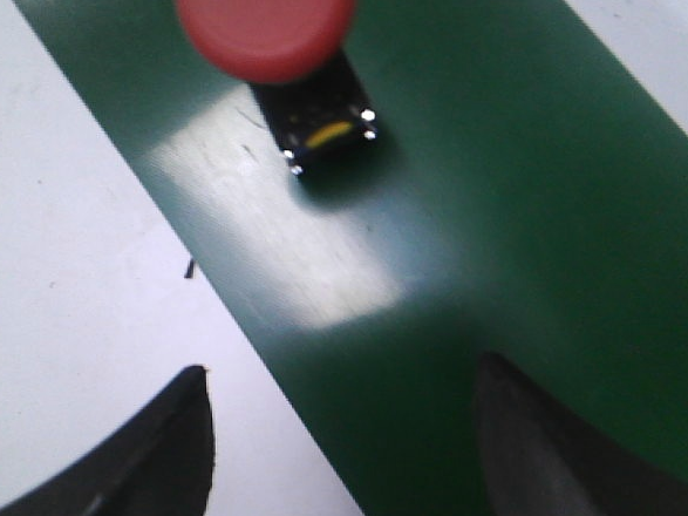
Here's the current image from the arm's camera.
To bring the tool in line with the round red button, nudge it left.
Viewed through the wrist-mounted camera, the round red button is displaced vertically from the gripper's boresight by 7 centimetres up.
The yellow strip lies ahead of the gripper tips, along the gripper axis, by 6 centimetres.
